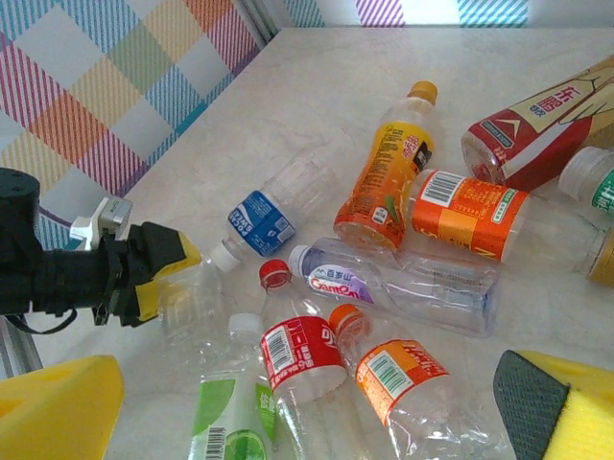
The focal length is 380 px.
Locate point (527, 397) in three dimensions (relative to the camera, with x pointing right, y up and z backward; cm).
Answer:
(4.9, -3.6, -8.1)

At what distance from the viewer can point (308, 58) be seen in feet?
2.112

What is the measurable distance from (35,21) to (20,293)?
0.461 metres

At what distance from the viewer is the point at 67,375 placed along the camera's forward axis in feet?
0.254

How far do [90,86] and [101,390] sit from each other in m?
0.684

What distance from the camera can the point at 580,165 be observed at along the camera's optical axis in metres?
0.284

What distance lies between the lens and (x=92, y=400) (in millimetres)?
81

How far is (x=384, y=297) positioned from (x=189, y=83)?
0.630 metres

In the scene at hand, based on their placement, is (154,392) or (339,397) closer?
(339,397)

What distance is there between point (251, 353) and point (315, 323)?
100 mm

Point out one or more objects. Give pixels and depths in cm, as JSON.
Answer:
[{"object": "orange-label bottle", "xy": [403, 374], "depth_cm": 23.9}, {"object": "tall orange juice bottle", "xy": [389, 181], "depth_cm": 34.2}, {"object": "purple-label bottle", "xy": [384, 287], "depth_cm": 29.6}, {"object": "red-label bottle", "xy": [293, 355], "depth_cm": 28.4}]

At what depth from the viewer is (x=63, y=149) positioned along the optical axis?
2.073 feet

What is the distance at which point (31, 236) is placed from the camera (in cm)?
30.4

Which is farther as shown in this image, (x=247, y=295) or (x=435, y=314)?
(x=247, y=295)

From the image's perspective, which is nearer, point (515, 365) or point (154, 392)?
point (515, 365)

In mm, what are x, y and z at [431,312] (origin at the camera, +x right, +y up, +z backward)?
(95, -60, -279)

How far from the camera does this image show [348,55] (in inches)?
23.45

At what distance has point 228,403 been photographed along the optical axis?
11.48 inches
